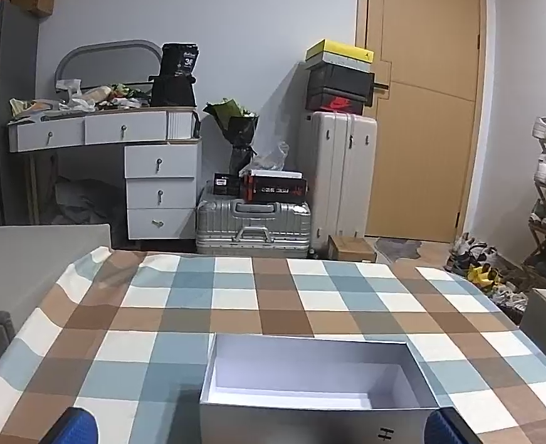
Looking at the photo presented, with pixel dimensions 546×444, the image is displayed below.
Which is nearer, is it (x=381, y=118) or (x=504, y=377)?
(x=504, y=377)

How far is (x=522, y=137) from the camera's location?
6.429 feet

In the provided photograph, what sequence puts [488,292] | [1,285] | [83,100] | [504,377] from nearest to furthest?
[504,377], [1,285], [488,292], [83,100]

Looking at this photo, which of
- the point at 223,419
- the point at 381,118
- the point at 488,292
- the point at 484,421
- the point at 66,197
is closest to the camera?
the point at 223,419

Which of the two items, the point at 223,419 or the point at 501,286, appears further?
the point at 501,286

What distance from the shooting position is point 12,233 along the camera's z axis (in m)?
0.635

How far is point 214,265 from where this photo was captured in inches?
25.72

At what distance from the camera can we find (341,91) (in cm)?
180.7

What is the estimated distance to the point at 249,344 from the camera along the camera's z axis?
0.331 meters

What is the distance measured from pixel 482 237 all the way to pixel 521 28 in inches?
57.35

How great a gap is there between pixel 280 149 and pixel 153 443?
167.3 cm

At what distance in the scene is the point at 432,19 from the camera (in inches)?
82.74

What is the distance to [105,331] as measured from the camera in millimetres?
426

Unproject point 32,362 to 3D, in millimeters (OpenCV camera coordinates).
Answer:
(-264, 141, 341)

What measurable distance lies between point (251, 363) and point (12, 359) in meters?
0.257

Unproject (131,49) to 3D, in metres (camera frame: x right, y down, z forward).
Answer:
(-0.758, -0.995, 1.907)

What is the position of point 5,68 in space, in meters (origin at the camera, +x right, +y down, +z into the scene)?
(-1.325, -0.873, 1.523)

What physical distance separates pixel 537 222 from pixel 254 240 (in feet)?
4.298

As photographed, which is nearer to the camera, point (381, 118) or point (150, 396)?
point (150, 396)

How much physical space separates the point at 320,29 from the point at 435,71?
2.528ft

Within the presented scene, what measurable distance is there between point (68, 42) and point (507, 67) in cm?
267.4

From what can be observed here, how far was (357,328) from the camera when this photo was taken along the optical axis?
0.480 meters

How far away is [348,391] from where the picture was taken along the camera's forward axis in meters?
0.345
